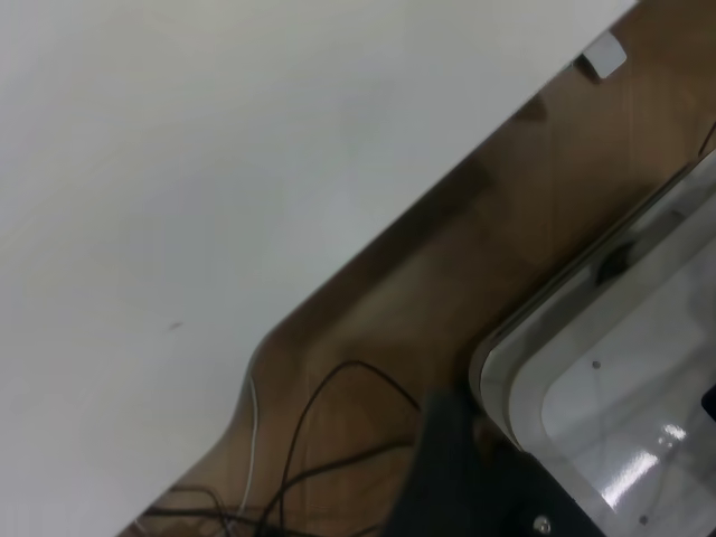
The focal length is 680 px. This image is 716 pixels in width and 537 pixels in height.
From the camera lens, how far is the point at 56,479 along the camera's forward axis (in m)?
0.325

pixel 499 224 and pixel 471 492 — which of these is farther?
pixel 499 224

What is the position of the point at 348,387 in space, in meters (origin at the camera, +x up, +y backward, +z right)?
(-0.074, -0.457, -0.012)

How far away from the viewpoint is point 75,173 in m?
0.336

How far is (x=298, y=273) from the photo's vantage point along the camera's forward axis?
33.9 centimetres

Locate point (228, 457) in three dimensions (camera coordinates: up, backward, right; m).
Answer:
(-0.119, -0.451, -0.090)

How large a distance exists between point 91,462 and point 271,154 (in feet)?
0.561

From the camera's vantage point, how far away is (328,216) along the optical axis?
342 mm

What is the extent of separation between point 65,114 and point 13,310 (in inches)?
3.86

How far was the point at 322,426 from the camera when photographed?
0.454m

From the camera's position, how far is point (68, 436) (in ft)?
1.070

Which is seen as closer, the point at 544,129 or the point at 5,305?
the point at 5,305

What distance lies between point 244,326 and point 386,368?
14.7cm

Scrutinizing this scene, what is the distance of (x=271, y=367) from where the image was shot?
458 millimetres

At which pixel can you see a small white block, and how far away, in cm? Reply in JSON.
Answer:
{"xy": [605, 54], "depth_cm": 47.3}

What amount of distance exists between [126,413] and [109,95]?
0.156 meters

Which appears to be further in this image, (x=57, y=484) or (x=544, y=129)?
(x=544, y=129)

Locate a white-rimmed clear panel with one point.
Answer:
(604, 382)

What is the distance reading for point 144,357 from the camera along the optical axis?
331mm
